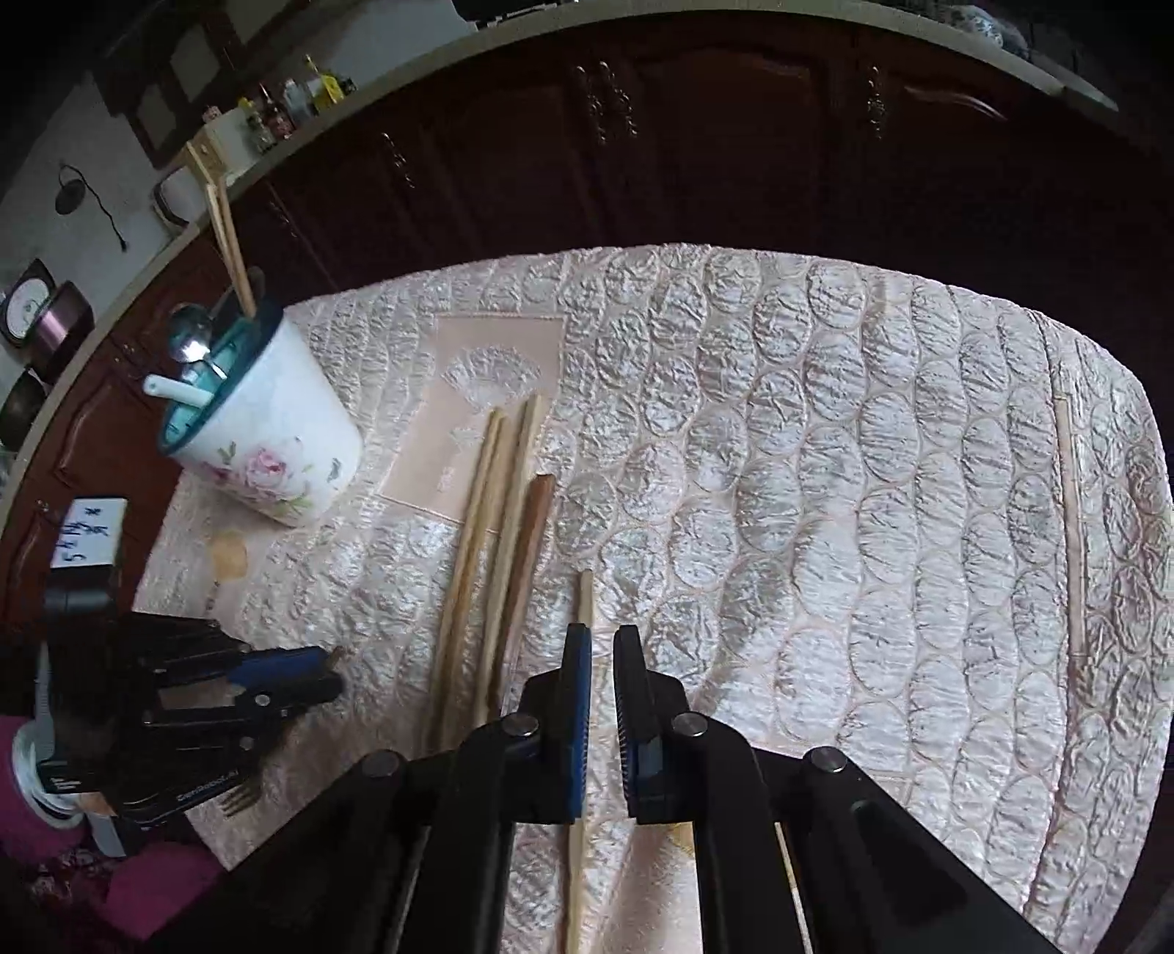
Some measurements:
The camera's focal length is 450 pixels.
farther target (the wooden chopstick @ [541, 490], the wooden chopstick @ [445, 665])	The wooden chopstick @ [541, 490]
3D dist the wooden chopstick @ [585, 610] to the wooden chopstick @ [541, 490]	7 centimetres
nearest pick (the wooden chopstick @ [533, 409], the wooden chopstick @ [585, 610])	The wooden chopstick @ [585, 610]
